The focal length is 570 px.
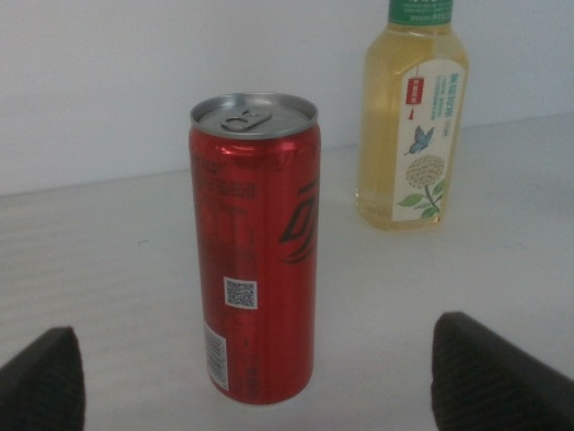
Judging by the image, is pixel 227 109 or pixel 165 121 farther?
pixel 165 121

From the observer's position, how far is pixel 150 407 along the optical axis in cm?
29.1

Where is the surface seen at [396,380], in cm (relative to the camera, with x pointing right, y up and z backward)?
(5.8, -8.7, -31.0)

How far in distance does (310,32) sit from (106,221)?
24.5 cm

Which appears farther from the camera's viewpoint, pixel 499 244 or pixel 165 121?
pixel 165 121

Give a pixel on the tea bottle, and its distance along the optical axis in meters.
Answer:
[414,113], 0.395 meters

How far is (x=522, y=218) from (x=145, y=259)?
29.8cm

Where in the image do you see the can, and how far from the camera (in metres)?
[253, 252], 0.232 metres

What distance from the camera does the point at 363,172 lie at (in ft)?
1.455

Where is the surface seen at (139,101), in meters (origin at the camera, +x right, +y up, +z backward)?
(-0.130, 0.101, -0.498)

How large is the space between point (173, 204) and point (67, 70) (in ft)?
0.463

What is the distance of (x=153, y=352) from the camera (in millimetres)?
327

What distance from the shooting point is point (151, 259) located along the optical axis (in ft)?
1.367

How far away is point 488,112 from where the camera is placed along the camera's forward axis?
24.97 inches

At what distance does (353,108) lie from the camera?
0.569 metres

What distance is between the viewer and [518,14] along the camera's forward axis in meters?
0.580

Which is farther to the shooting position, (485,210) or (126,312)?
(485,210)

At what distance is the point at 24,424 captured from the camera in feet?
0.289
